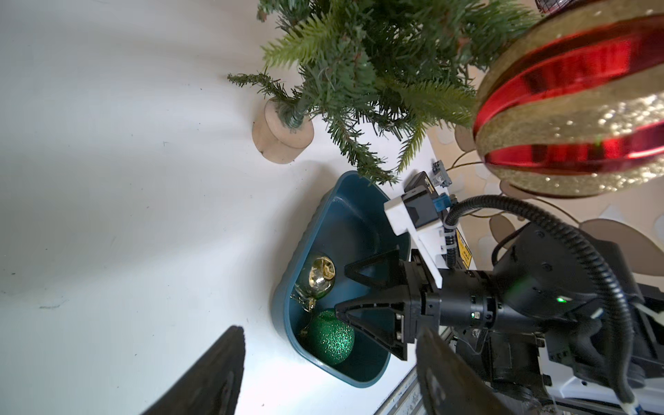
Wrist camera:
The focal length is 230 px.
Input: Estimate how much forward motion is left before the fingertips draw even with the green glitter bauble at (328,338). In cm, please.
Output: 11.0 cm
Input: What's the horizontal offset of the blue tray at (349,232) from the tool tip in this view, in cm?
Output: Right by 3.0 cm
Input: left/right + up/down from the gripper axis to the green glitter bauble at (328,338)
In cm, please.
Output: Left by 0.3 cm, down by 15.6 cm
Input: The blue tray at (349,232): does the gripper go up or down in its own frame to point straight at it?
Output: Down
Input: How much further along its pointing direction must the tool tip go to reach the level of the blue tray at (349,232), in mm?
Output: 268 mm
